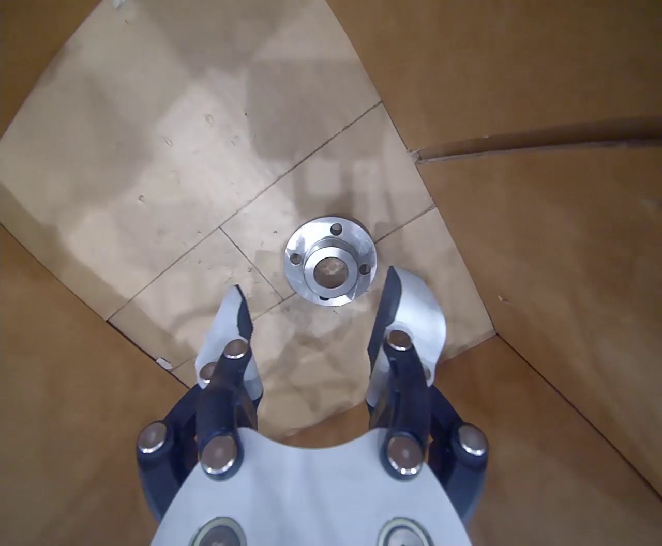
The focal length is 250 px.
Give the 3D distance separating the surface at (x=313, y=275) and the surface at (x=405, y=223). My estimate is 0.063 m.
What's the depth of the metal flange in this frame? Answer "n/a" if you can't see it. I'd say 0.147 m.
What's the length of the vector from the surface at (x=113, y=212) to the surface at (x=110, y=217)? Straight line: 0.004 m.
